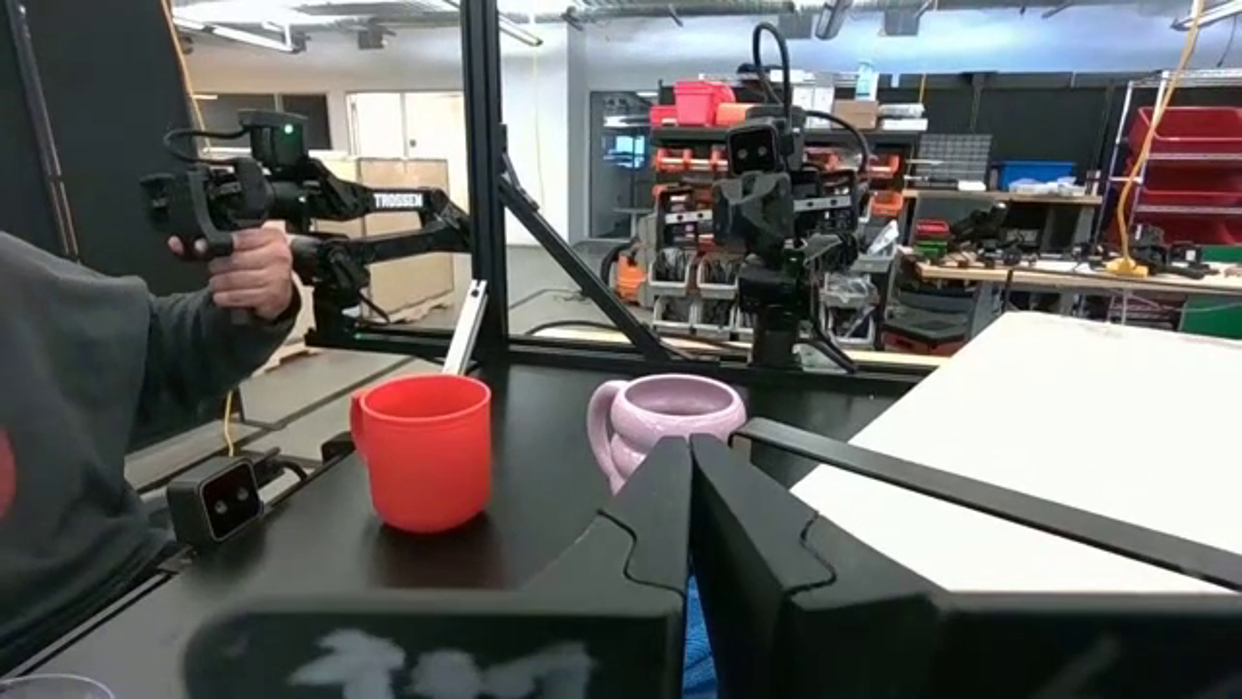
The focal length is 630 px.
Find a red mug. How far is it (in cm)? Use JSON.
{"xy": [429, 463], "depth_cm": 40.7}
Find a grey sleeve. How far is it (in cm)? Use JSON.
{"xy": [204, 350], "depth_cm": 56.0}
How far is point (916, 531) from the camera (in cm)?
18.6
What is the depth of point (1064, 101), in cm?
325.6
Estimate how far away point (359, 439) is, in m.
0.423
